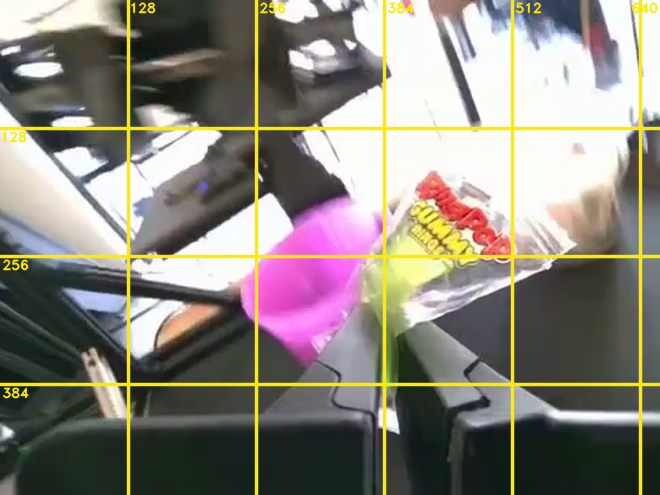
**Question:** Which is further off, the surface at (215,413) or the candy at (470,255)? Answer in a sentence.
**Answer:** I'd go with the surface at (215,413).

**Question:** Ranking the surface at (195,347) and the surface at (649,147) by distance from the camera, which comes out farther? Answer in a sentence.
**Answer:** The surface at (195,347) sits farther back.

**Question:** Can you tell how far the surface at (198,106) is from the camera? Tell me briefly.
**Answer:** 24.8 cm.

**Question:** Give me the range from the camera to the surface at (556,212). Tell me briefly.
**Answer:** Roughly 42.3 cm.

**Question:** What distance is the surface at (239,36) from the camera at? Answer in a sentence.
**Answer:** I'd say 23.4 cm.

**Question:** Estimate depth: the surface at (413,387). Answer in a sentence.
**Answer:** I'd say 7.9 cm.

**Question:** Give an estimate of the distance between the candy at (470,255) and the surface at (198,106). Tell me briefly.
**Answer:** ~20.5 cm

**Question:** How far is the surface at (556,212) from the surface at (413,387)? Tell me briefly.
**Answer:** Approximately 40.4 cm.

